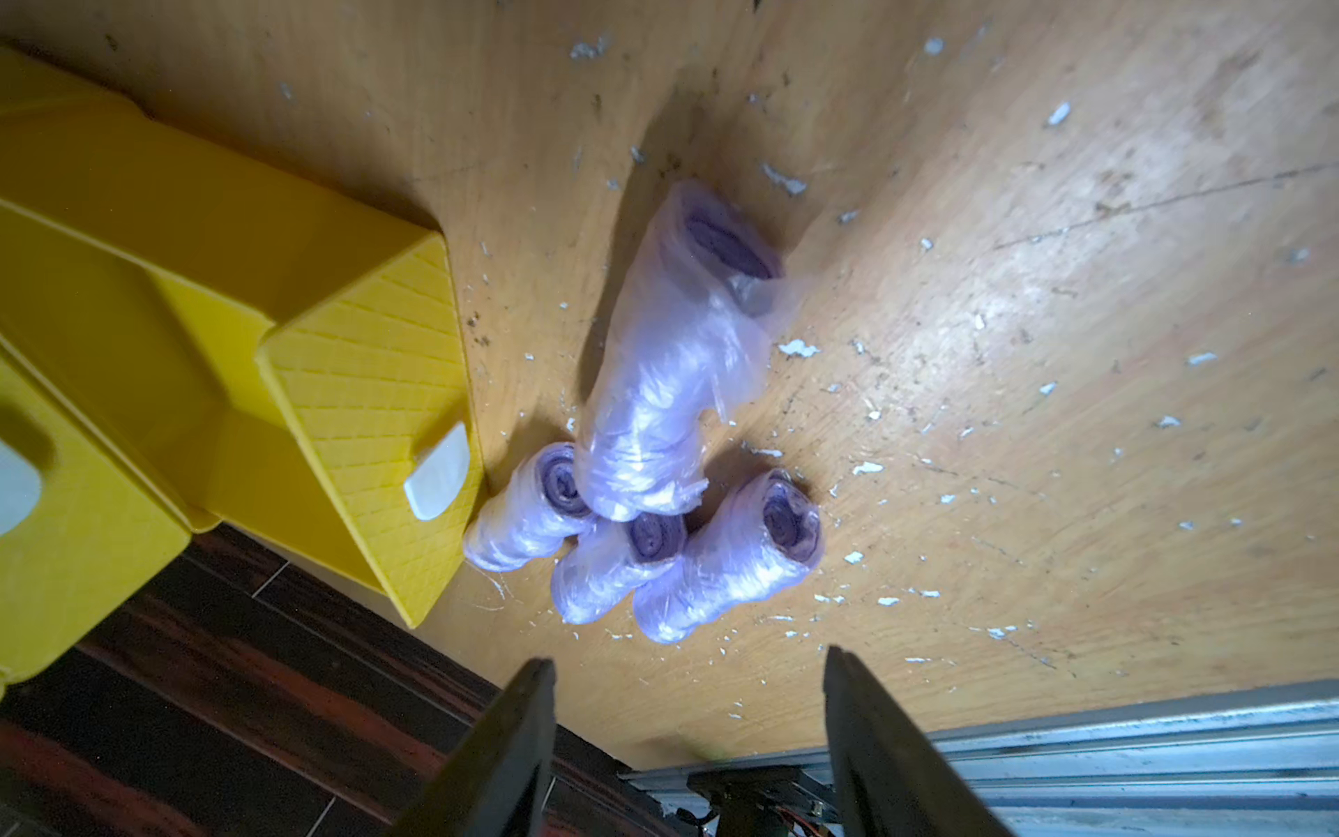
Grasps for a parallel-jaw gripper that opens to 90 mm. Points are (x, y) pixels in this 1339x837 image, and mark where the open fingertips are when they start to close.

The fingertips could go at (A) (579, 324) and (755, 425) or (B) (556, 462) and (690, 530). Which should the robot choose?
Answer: A

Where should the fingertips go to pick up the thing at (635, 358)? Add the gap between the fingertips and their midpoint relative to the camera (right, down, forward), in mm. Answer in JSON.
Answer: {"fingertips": [[587, 328], [749, 409]], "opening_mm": 59, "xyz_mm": [-3, -14, 152]}

